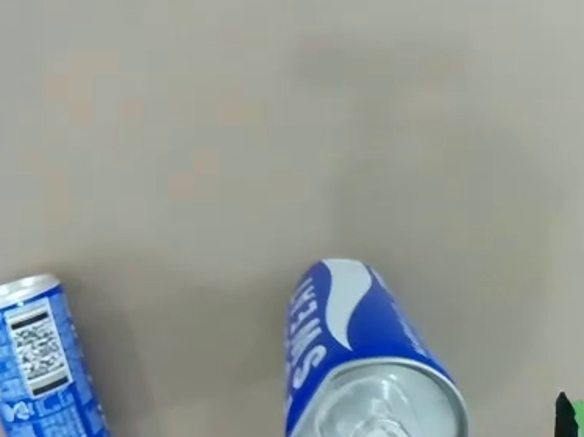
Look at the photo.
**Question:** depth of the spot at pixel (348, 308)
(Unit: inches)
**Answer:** I'd estimate 7.2 inches.

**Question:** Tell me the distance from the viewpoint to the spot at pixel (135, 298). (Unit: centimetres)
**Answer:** Estimated at 26.7 centimetres.

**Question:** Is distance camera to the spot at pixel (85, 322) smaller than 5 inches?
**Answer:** no

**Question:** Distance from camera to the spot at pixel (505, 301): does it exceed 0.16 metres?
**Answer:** yes

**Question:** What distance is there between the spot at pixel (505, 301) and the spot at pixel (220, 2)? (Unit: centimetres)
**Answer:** Around 20.1 centimetres.

